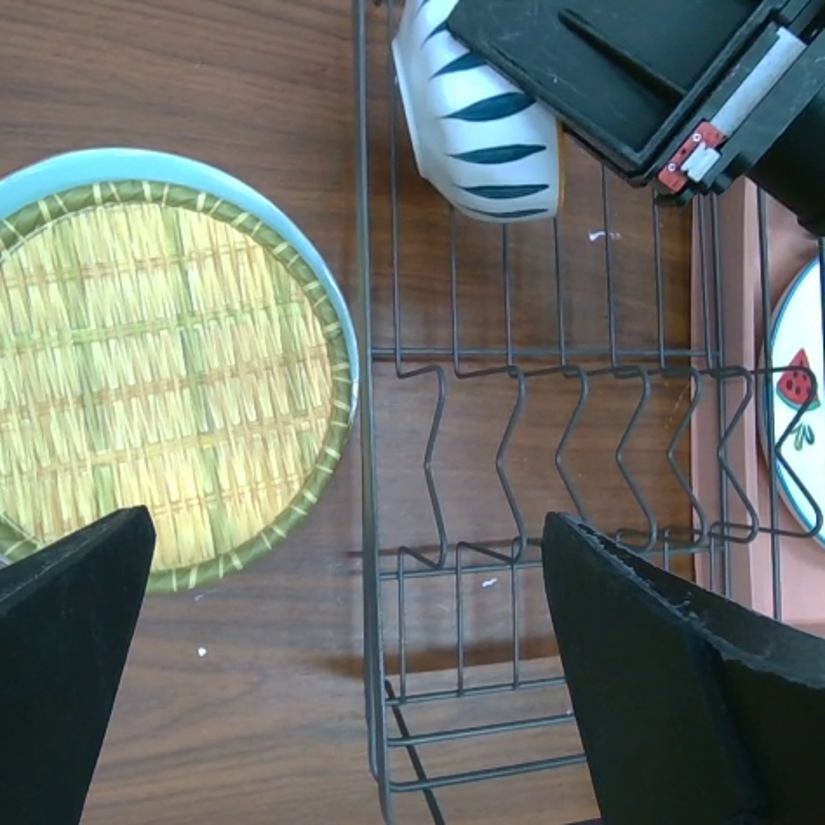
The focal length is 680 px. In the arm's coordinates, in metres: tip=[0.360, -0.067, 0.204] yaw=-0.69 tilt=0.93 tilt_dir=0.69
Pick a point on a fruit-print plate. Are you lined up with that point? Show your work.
Fruit-print plate: pixel (798, 328)
Spot straight below the gripper: (268, 488)
Error right in the picture ≈ 0.302 m
Error up in the picture ≈ 0.090 m
Picture right, in the arm's axes = (cos(yaw), sin(yaw)) = (cos(-0.69), sin(-0.69)) = (0.771, -0.637)
Picture up, in the arm's axes = (-sin(yaw), cos(yaw)) = (0.637, 0.771)
Move = error right · picture right + error up · picture up = 0.302 · (0.771, -0.637) + 0.090 · (0.637, 0.771) = (0.290, -0.123) m
New position = tip + move = (0.360, -0.067) + (0.290, -0.123) = (0.650, -0.190) m
Distance to move = √(0.290² + (-0.123)²) = 0.315 m
Lined up (within 0.02 m)? 0.315 ≥ 0.02, so no
